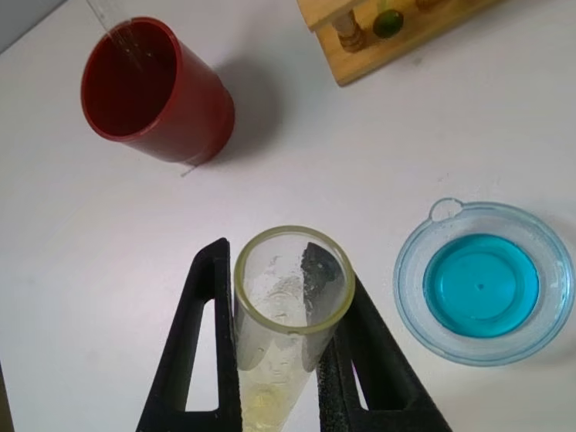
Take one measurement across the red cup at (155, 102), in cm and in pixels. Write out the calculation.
Physical span ≈ 11.2 cm
Opposite edges: (96, 45), (212, 158)
Span in pixels = √((212 − 96)² + (158 − 45)²) = 162 px
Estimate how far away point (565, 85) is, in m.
0.29
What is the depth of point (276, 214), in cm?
36.9
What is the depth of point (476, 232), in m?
0.30
